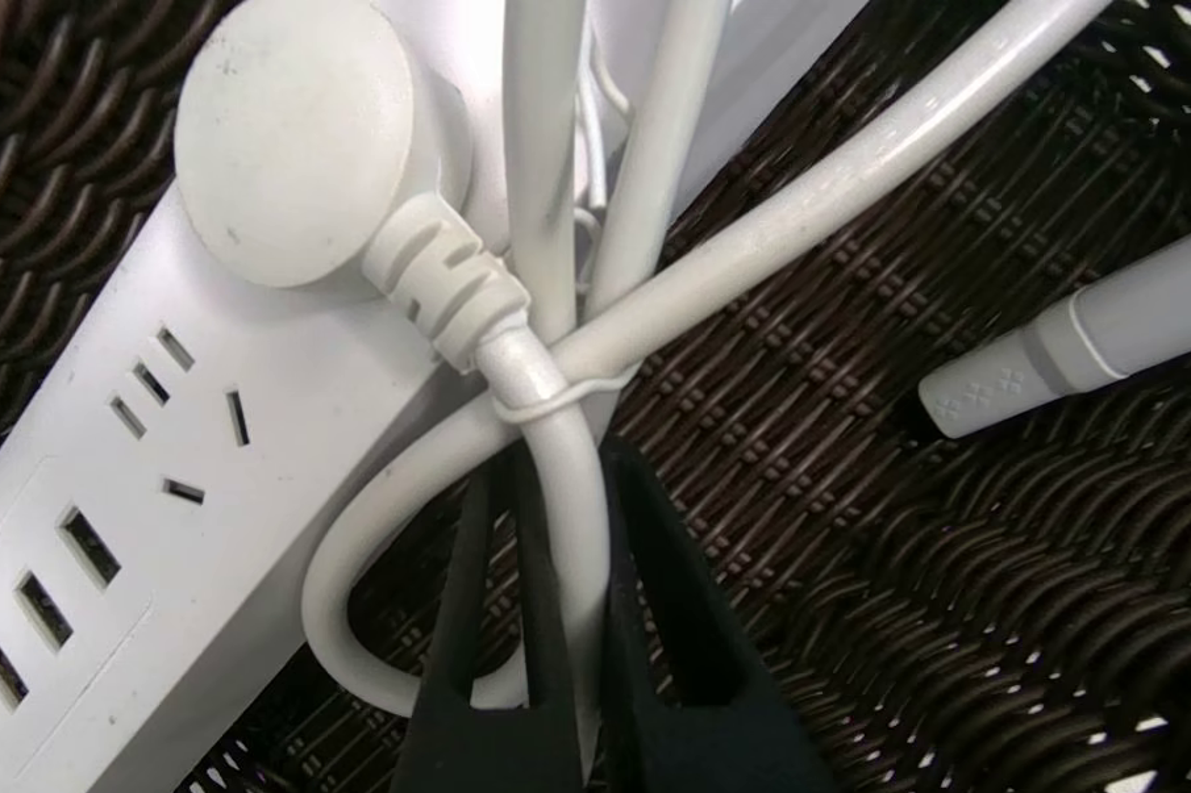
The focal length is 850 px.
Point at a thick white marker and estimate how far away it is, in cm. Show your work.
Location: (1141, 330)
Opposite edges: (1122, 268), (1168, 360)
Size in the image = √((1168 − 1122)² + (360 − 268)²) = 103 px
Real size ≈ 1.5 cm
Distance from the camera = focal length × real size / size in the image = 850 × 1.5 / 103 = 12.4 cm
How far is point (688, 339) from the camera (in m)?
0.19
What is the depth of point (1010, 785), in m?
0.11
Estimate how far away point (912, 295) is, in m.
0.17
